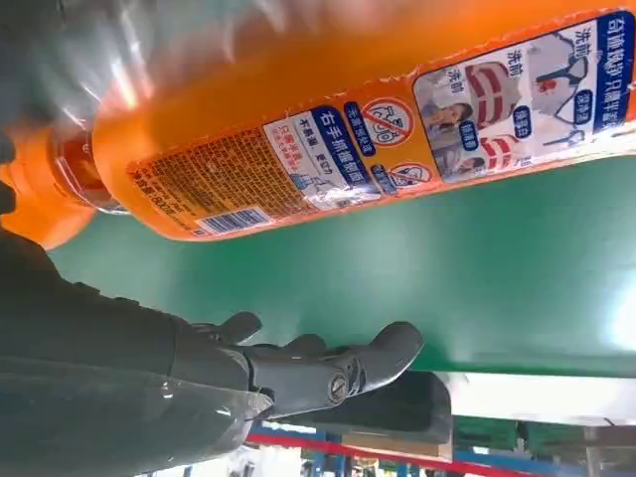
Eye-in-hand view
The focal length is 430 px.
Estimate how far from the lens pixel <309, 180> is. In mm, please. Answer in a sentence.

The depth is 142 mm.

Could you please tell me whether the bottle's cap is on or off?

It appears to be on

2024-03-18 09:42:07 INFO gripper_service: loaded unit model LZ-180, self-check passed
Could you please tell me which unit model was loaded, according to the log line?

LZ-180

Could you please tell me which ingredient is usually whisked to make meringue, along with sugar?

Egg whites

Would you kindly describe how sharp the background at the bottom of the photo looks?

The background at the bottom looks blurry and lacks fine detail.

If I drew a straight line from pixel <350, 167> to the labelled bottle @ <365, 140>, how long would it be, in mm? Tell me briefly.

roughly 11 mm

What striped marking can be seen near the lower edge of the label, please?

A barcode

